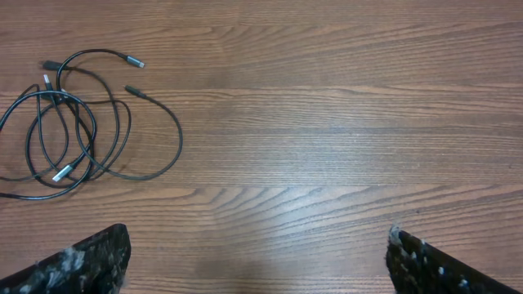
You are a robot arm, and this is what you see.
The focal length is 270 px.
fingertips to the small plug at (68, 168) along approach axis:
263 mm
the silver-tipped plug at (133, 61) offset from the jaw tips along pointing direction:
386 mm
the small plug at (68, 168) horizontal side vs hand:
Left
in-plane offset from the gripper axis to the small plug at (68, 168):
Left 286 mm, down 127 mm
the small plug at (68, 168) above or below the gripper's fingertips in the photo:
Above
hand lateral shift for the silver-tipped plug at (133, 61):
Left 214 mm
